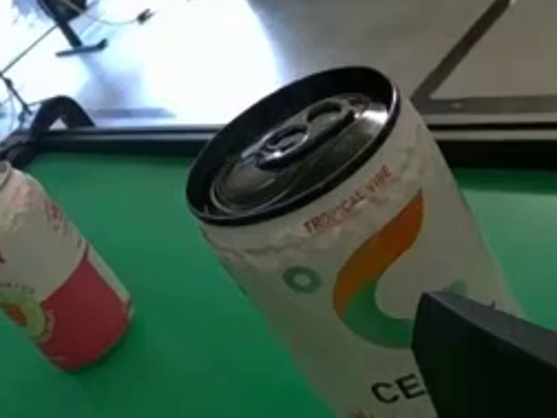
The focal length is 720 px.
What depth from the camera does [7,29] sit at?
383.0 cm

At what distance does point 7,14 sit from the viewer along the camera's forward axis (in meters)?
3.823

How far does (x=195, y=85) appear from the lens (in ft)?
10.021

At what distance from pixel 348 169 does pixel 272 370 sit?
229mm

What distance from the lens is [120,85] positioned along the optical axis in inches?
135.84

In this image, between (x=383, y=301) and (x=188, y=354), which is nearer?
(x=383, y=301)

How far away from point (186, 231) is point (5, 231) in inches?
6.34

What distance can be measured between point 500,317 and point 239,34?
10.789ft

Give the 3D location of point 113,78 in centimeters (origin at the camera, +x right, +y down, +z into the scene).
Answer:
(-83.3, -66.2, 356.3)

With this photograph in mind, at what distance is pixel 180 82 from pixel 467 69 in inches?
52.94

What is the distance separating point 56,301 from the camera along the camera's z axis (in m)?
0.402

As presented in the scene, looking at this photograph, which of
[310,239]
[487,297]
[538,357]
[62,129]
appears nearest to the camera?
[538,357]

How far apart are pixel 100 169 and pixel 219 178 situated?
524 mm

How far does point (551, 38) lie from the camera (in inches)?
85.22

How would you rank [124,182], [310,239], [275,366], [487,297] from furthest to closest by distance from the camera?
[124,182], [275,366], [487,297], [310,239]

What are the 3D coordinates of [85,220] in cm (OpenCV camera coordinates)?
(-16.8, 0.9, 60.9)

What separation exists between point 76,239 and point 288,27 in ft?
9.129

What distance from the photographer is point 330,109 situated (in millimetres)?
180

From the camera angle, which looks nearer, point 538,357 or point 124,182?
point 538,357

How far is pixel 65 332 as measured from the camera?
413 mm

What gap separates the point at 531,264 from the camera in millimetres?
352

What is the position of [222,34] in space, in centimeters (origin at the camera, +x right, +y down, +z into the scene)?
(-27.4, -81.7, 340.0)

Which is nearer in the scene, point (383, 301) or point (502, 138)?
point (383, 301)
